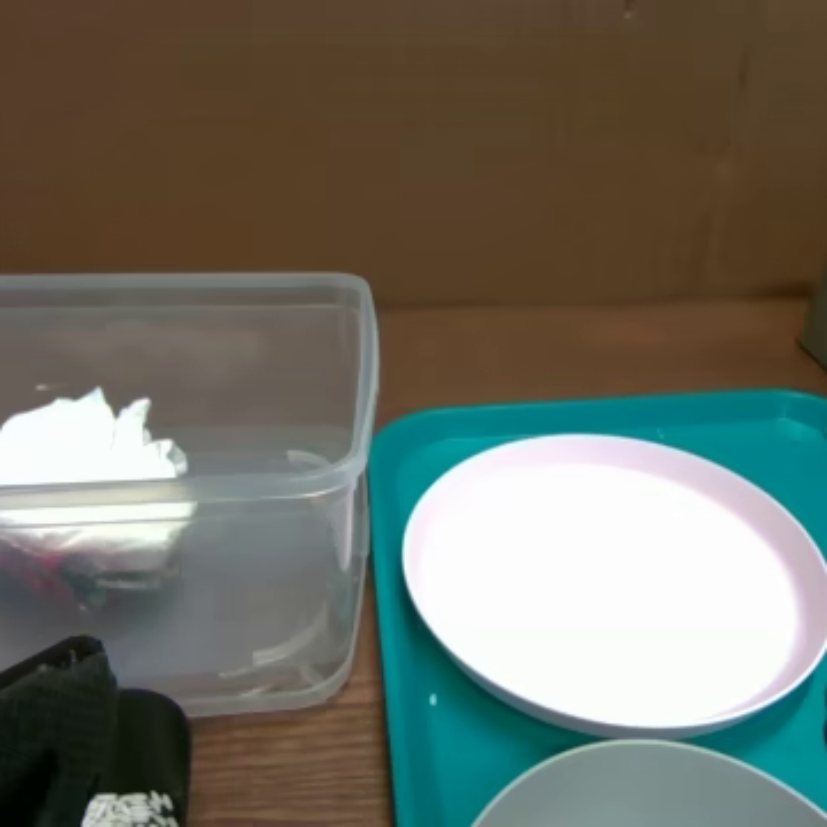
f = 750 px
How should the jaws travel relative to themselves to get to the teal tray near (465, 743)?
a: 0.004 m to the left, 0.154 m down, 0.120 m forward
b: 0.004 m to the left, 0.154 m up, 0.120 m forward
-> a
